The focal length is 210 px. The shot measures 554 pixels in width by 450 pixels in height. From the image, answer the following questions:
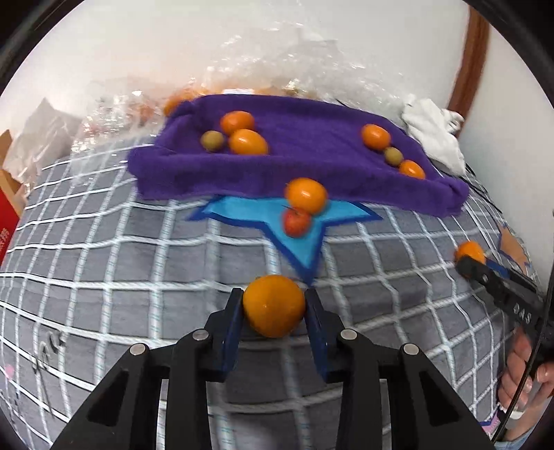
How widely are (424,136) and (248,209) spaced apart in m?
0.366

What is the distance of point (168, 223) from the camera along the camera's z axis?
0.161m

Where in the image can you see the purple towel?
[312,156]

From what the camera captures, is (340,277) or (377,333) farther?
(340,277)

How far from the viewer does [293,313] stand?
0.329ft

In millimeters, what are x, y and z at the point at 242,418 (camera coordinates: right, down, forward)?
(-17, 95, 83)

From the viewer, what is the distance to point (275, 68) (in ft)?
1.046

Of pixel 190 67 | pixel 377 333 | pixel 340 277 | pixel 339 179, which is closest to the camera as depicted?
pixel 377 333

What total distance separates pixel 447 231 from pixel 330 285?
7.15 inches

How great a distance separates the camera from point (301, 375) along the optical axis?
0.104m

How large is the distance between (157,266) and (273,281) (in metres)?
0.086

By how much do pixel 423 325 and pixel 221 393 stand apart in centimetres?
14.9

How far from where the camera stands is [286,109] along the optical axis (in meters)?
0.294

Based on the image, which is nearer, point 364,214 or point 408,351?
point 408,351

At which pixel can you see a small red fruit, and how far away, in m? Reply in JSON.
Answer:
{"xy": [296, 222], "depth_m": 0.154}

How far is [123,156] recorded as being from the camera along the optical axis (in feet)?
0.694

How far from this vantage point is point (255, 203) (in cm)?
18.3

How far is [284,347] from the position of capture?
114 millimetres

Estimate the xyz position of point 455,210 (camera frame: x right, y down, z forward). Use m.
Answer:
(0.249, -0.041, 0.210)
